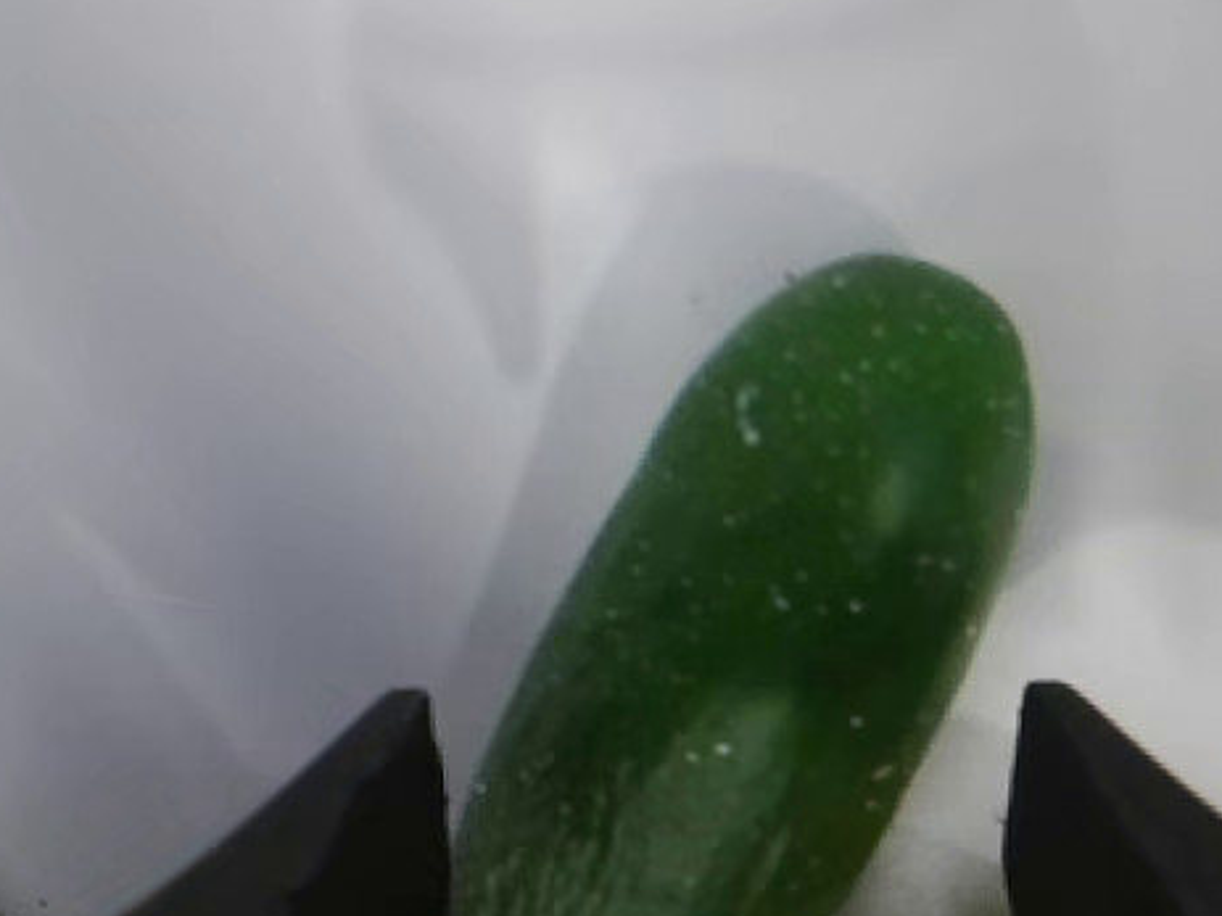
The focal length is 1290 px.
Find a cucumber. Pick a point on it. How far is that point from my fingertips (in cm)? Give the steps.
Where the fingertips would meet: at (716, 775), depth ≈ 12.1 cm
Cucumber: at (750, 663), depth ≈ 11.7 cm
Forward = object depth − fingertip depth = 11.7 − 12.1 = -0.4 cm
Right of the fingertips ≈ 0.3 cm
Down from the fingertips ≈ -1.1 cm
Straight-line distance = √(forward² + right² + down²) = √((-0.4)² + 0.3² + (-1.1)²) = 1.2 cm
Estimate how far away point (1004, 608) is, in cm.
14.8
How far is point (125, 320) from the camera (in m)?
0.199
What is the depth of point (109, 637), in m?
0.220
